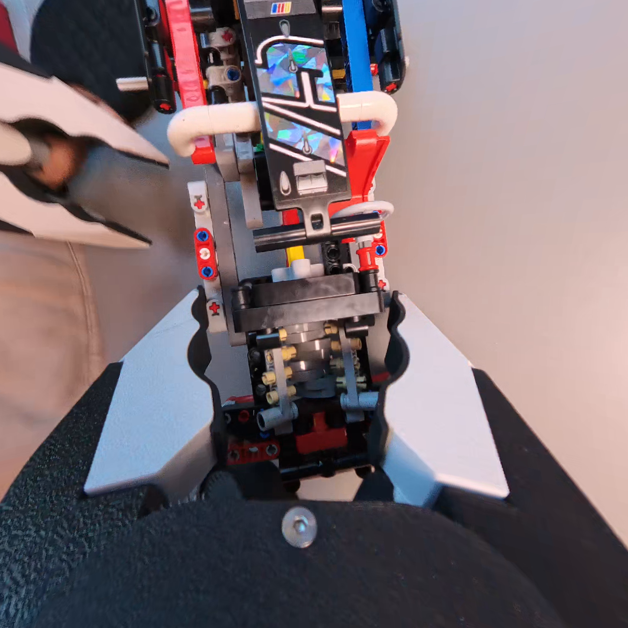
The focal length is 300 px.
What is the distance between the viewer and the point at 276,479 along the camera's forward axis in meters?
0.13

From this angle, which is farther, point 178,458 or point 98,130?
point 98,130

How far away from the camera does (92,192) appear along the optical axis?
0.28 metres

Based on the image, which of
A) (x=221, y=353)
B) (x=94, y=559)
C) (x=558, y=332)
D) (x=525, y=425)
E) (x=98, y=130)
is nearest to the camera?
(x=94, y=559)

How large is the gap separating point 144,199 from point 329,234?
214mm

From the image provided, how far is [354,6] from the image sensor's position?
11.1 cm

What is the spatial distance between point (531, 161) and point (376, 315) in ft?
0.30

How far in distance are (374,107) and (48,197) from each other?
0.20 metres

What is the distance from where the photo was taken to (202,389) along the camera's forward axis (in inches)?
3.07

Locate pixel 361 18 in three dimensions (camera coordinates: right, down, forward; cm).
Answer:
(1.7, -10.8, 11.2)

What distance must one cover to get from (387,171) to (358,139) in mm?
58

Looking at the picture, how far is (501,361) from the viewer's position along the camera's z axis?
0.14 m

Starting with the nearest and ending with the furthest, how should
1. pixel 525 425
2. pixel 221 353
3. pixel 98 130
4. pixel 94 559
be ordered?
pixel 94 559 < pixel 525 425 < pixel 98 130 < pixel 221 353

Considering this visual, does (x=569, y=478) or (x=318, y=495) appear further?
(x=318, y=495)

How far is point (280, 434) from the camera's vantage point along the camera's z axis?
131 mm

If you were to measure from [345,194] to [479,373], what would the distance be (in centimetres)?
6.9

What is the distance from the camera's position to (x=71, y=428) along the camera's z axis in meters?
0.07

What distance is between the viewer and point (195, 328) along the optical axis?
101mm

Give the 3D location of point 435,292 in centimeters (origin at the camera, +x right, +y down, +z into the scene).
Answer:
(5.9, -1.0, 15.0)

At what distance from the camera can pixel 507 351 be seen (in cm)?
13.9

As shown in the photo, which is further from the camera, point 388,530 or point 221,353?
point 221,353

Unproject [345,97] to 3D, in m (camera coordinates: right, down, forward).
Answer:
(0.010, -0.073, 0.102)

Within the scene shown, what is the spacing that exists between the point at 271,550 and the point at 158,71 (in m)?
0.15
